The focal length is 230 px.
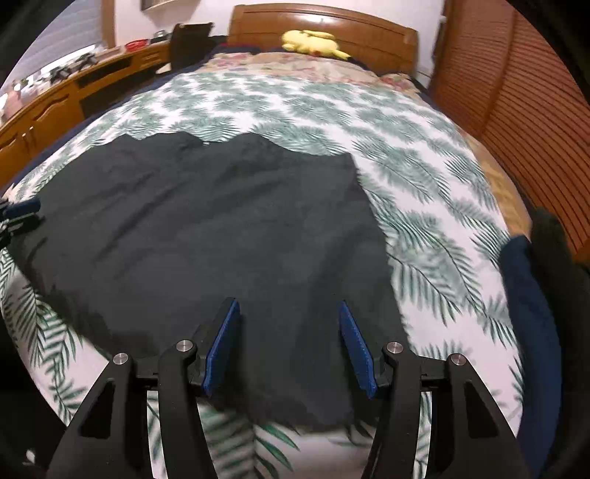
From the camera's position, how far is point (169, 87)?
675 mm

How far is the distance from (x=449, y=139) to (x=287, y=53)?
1.281 metres

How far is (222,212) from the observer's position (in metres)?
0.224

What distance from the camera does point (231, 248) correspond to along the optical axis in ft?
0.631

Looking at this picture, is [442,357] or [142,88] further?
[142,88]

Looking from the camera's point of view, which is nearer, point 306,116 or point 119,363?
point 119,363

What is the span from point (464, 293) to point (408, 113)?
563 mm

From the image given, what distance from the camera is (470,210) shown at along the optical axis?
0.972 ft

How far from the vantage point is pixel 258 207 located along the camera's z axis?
9.14 inches

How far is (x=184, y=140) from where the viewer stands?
1.091 feet

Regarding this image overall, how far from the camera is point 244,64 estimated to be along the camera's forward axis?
3.313ft

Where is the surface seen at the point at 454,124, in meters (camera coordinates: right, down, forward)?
(0.500, -0.362, 0.472)

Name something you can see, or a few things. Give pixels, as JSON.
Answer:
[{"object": "wooden desk", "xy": [55, 103]}]

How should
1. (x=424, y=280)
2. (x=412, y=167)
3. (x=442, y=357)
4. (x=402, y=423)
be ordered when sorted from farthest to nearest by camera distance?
(x=412, y=167)
(x=424, y=280)
(x=442, y=357)
(x=402, y=423)

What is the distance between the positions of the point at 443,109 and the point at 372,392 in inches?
56.61

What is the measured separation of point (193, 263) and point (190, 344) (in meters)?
0.117

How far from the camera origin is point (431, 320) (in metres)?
0.188

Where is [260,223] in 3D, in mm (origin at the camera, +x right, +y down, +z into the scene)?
(-27, -20, 216)
